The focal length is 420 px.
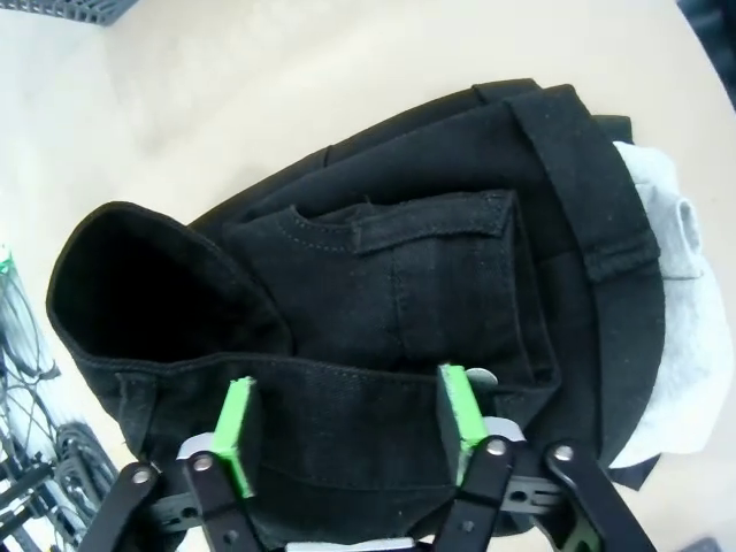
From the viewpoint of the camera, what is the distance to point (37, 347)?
1.798ft

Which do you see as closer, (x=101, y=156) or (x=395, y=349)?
(x=395, y=349)

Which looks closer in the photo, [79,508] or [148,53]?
[148,53]

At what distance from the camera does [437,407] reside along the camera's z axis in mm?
134

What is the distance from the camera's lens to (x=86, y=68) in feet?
0.871

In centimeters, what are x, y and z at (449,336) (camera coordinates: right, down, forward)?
(2.8, 1.8, 14.2)

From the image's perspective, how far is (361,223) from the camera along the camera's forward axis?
5.96 inches

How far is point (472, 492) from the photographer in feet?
0.268

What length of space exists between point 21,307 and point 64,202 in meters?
0.427

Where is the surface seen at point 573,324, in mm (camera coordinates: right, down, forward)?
(78, 15, 145)

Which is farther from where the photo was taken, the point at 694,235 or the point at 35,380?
the point at 35,380

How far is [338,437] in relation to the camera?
138 millimetres

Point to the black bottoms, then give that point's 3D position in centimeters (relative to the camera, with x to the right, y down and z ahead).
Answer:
(391, 289), at (0.8, 0.1, 14.7)

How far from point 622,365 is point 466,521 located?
10.0 centimetres

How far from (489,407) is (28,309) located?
70.3 cm

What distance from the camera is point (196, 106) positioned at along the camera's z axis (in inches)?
9.83

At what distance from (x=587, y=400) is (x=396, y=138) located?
5.11 inches

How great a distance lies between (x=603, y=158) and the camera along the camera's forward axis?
0.429 ft
